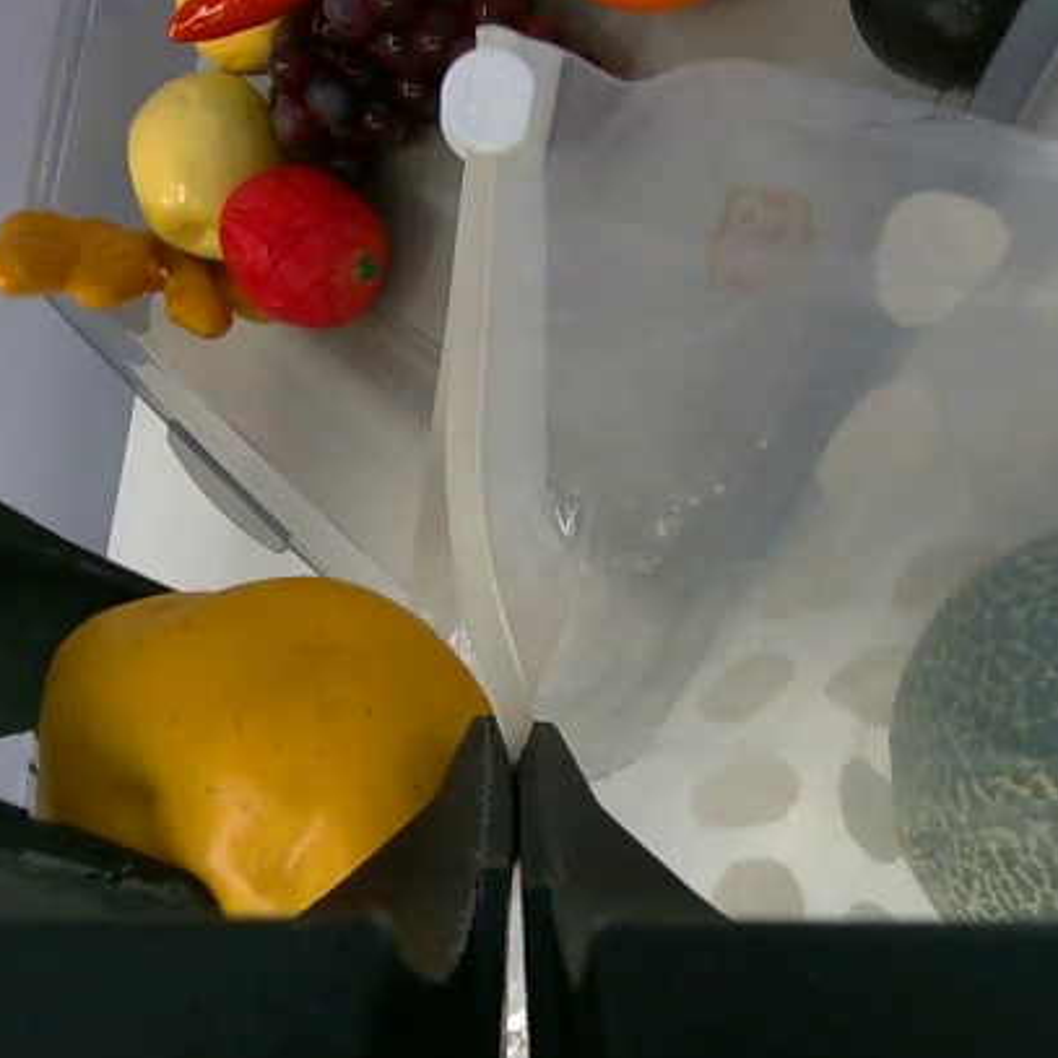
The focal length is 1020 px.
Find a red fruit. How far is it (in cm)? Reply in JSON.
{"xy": [305, 245], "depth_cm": 40.8}
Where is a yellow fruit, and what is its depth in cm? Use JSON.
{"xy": [248, 734], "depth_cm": 14.8}
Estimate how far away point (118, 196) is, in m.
0.490
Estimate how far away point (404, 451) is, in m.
0.453
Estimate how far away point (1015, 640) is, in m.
0.275
